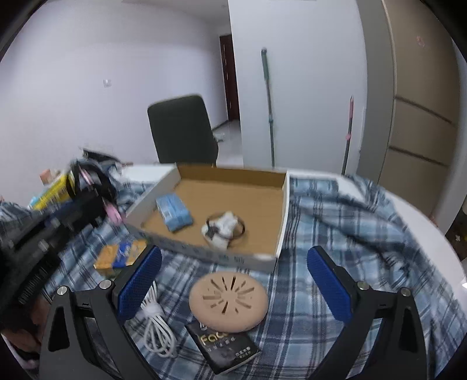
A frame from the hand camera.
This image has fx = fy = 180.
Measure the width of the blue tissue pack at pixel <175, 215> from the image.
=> 42 millimeters
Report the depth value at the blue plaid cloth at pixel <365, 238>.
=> 198 millimeters
